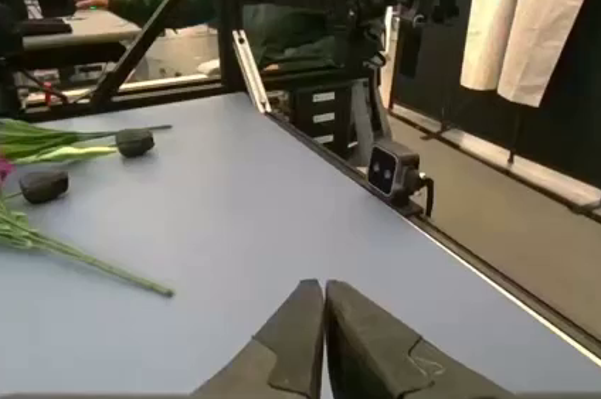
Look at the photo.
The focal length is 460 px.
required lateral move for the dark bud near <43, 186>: left
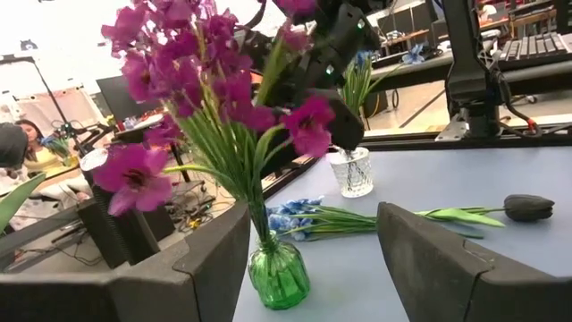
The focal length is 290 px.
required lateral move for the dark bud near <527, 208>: right
